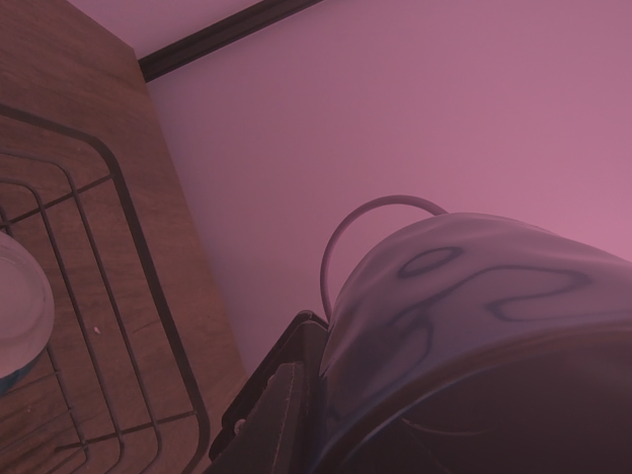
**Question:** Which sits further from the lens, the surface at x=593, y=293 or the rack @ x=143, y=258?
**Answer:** the rack @ x=143, y=258

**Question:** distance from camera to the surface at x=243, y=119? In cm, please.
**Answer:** approx. 71.8 centimeters

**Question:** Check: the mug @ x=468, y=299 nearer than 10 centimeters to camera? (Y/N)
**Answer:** Y

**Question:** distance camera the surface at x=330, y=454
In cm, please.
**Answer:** approx. 6.4 centimeters

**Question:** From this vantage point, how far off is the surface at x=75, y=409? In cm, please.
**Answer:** approx. 32.8 centimeters

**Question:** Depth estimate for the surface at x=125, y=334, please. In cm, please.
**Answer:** approx. 30.6 centimeters

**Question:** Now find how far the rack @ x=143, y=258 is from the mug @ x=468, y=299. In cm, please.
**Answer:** approx. 29.0 centimeters

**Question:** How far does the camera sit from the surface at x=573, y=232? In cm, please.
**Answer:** approx. 63.0 centimeters

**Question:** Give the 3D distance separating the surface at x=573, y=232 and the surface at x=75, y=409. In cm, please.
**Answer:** approx. 70.3 centimeters

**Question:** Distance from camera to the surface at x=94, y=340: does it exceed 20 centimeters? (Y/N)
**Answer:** Y

